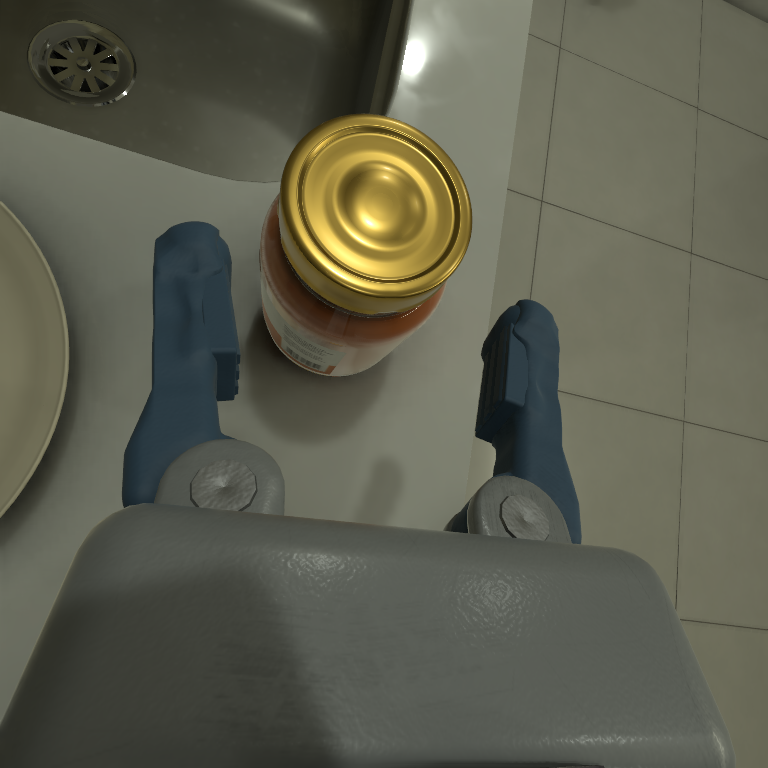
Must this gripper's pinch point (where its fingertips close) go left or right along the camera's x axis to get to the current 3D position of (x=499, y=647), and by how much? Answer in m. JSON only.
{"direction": "right", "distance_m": 0.016}

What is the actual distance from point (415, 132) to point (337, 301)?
2.29 inches

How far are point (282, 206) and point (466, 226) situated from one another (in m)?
0.06

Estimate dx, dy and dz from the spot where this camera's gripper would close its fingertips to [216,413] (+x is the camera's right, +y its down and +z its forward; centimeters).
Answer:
(-2.5, 3.0, -4.5)

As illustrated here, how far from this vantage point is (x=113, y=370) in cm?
20.0

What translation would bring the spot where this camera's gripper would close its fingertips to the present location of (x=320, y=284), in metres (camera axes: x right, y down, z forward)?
(-0.015, -0.005, 0.007)

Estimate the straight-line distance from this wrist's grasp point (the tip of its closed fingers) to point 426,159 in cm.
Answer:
5.1

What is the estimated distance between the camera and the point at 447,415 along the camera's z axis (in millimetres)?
238

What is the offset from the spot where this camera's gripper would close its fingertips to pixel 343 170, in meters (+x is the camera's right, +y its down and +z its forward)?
(-0.008, -0.039, 0.008)

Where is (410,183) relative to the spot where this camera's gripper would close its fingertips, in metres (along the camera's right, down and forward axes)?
(0.012, -0.037, 0.013)

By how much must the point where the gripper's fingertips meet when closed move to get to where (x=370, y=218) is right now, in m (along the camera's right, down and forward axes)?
(0.000, -0.024, 0.007)

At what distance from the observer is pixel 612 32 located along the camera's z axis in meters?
1.58

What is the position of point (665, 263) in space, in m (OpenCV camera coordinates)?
(0.968, -0.414, 1.484)

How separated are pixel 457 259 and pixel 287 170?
0.06m

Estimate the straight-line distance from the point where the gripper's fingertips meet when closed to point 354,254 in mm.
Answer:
14

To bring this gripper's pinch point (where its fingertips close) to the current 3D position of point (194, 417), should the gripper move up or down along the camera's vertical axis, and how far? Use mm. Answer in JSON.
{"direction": "down", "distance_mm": 30}

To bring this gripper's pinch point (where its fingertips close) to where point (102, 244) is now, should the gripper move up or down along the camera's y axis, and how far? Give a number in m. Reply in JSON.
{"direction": "up", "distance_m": 0.042}

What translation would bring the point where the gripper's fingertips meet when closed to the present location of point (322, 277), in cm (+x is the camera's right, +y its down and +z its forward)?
(-1.4, -0.5, 0.2)

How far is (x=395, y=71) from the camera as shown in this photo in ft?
0.87

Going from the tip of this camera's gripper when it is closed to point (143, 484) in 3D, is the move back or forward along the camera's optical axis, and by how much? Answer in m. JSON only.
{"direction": "back", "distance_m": 0.058}
